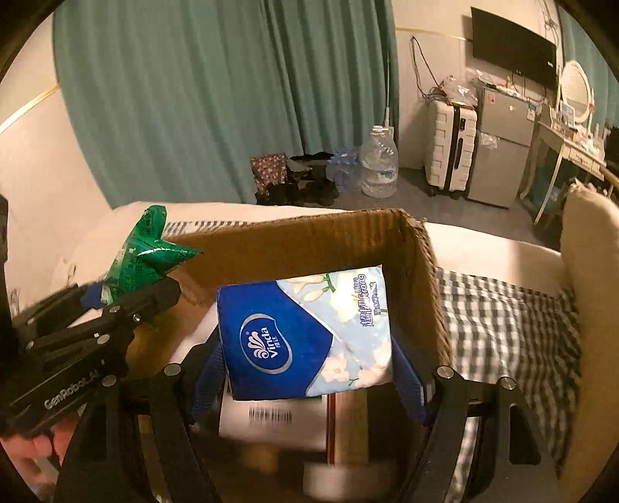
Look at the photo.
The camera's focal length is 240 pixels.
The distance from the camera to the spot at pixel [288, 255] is 21 cm.
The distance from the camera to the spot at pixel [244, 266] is 22 cm.
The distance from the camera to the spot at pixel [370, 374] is 9 cm.
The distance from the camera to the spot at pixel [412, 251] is 17 cm.
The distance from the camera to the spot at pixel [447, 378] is 7 cm.
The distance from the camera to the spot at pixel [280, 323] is 10 cm.
